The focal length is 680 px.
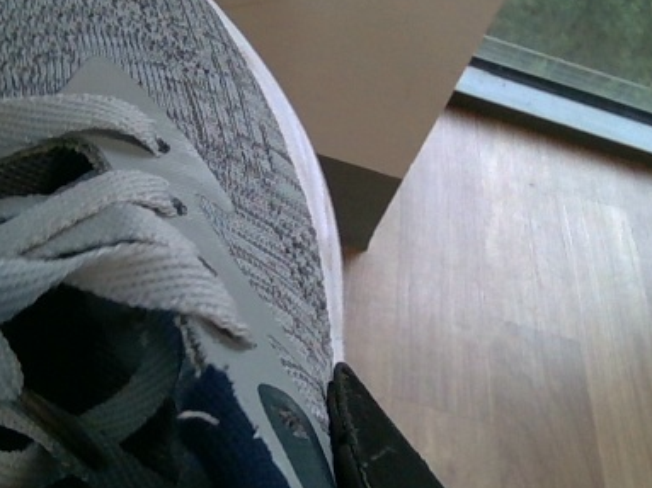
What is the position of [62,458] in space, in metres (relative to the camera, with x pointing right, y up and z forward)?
(-0.035, -0.029, 0.088)

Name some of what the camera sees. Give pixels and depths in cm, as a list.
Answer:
- shoe (62,41): 11.8 cm

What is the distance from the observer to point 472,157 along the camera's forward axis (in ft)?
3.207

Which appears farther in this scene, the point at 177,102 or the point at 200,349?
the point at 177,102

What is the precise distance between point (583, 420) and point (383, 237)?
292mm

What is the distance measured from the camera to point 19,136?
9.2cm

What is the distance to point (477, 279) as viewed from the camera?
827mm

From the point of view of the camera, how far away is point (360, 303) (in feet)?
2.432

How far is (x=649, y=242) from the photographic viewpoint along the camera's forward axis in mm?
985

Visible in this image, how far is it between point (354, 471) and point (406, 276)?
0.722m

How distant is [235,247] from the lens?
100 mm

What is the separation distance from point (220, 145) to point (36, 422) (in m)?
0.058

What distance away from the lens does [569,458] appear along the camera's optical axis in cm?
71.3

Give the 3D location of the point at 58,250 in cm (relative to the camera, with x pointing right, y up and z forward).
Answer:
(-3.1, -0.1, 7.6)

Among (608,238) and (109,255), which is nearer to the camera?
(109,255)

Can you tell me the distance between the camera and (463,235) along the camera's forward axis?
2.847ft

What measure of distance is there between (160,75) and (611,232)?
953 millimetres

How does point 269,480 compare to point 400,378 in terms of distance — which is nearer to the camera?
point 269,480
